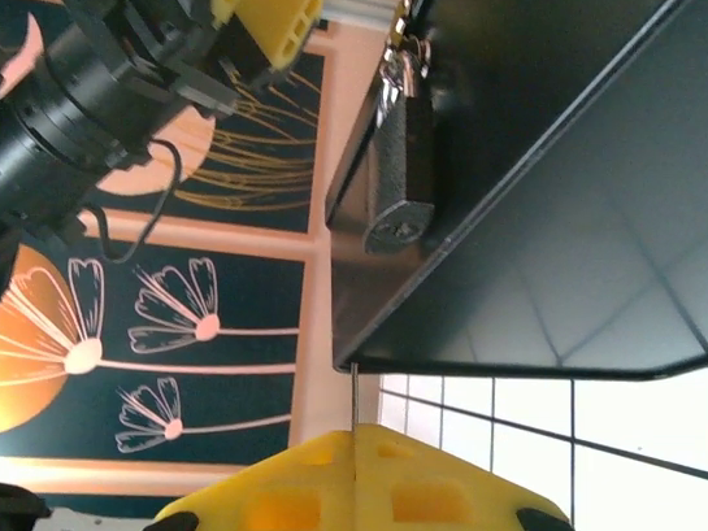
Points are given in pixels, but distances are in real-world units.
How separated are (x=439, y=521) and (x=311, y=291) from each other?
716mm

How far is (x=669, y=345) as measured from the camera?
8.23 inches

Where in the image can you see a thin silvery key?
[355, 400]

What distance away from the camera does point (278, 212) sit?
0.792 m

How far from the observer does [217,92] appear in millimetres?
234

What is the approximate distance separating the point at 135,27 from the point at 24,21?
29.10 inches

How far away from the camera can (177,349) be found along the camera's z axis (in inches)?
28.58

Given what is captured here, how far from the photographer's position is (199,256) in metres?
0.754

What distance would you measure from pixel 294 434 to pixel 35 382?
36.1 cm

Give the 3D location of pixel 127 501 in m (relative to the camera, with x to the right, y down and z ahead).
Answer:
(-0.307, 0.321, 0.681)

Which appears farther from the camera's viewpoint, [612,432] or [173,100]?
[612,432]

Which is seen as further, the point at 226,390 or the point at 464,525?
the point at 226,390

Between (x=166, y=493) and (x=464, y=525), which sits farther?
(x=166, y=493)

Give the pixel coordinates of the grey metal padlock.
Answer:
(400, 172)

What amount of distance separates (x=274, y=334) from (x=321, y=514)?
0.710 m

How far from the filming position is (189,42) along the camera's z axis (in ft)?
0.619

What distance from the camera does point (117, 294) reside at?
718 millimetres

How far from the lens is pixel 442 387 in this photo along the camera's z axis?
1.708ft

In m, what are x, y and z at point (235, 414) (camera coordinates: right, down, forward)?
(-0.170, 0.215, 0.732)
